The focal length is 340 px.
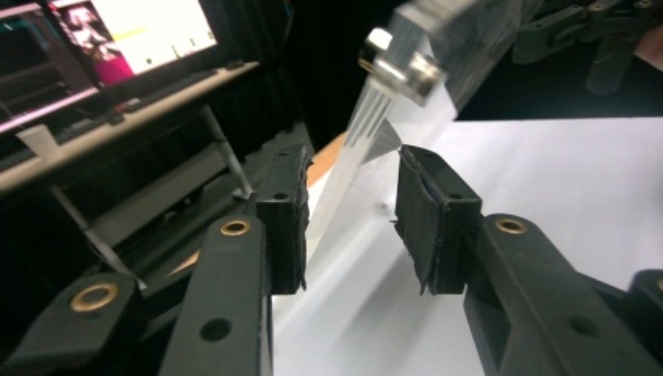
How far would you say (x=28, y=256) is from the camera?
1.37 metres

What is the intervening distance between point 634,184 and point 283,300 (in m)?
0.38

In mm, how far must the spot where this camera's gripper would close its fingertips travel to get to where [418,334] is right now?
223

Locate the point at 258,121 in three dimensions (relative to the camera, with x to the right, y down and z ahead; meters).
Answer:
(-0.566, -0.519, 2.634)

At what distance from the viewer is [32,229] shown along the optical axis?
1.36 metres

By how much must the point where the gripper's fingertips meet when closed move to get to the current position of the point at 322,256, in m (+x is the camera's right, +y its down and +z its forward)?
(-0.015, 0.084, 0.293)

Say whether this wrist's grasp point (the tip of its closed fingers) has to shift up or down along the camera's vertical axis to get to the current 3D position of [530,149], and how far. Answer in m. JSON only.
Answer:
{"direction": "up", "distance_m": 0.047}

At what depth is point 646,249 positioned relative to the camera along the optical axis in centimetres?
28.3

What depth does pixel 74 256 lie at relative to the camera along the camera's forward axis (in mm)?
1489

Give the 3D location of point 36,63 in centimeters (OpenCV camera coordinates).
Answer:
(-114.4, -48.4, 130.6)

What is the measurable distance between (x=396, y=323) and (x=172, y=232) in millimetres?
2016

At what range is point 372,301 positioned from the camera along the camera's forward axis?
1.054 feet

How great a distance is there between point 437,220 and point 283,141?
8.997ft

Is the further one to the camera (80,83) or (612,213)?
(80,83)

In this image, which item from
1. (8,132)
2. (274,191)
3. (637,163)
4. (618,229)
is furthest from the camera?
(8,132)

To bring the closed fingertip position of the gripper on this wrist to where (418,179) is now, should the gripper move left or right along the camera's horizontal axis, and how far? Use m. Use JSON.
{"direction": "right", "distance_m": 0.019}

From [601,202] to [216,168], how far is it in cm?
189.5

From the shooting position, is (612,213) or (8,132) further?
(8,132)

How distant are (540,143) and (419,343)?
1.122 ft

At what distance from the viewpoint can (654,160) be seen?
1.204 feet

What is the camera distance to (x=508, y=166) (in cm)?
43.8

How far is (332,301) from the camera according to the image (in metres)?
0.34

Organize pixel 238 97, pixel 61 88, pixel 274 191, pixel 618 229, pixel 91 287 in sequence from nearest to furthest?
1. pixel 91 287
2. pixel 274 191
3. pixel 618 229
4. pixel 61 88
5. pixel 238 97

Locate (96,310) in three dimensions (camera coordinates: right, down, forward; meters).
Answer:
(-0.039, 0.020, 0.056)

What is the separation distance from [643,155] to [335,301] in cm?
37.9

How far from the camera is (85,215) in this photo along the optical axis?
61.20 inches
